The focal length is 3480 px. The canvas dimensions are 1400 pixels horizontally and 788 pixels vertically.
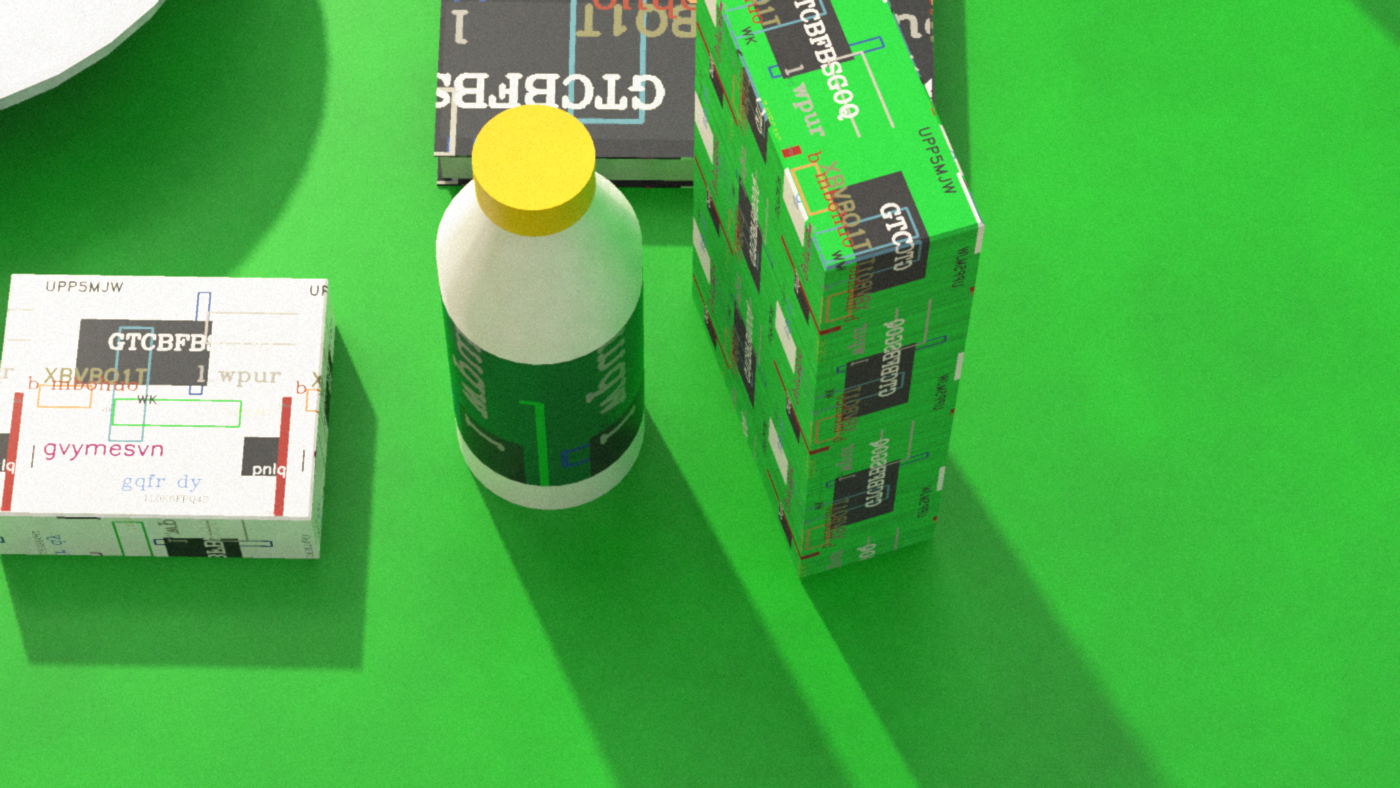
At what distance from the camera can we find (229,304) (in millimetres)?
962

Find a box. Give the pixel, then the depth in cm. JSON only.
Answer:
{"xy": [831, 266], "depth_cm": 80.0}

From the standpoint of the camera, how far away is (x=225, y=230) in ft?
3.29

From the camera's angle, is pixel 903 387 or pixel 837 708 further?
pixel 837 708

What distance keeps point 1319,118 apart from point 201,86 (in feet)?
1.08

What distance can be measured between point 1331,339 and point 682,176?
0.629 feet

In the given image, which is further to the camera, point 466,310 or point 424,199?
point 424,199

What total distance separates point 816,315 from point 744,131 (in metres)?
0.05

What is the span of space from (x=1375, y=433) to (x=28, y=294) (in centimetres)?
37.8

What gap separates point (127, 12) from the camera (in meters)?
1.01

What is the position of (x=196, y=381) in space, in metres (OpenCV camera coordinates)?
(-0.138, -0.003, 0.951)

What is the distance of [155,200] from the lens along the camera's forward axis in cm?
100.8

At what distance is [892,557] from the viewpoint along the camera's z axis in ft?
3.14

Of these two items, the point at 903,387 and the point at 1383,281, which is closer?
the point at 903,387

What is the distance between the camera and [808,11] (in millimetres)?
832

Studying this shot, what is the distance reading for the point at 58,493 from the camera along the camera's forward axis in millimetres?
935

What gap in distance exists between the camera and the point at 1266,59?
1033mm

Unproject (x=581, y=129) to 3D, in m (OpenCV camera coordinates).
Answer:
(-0.029, -0.065, 0.850)
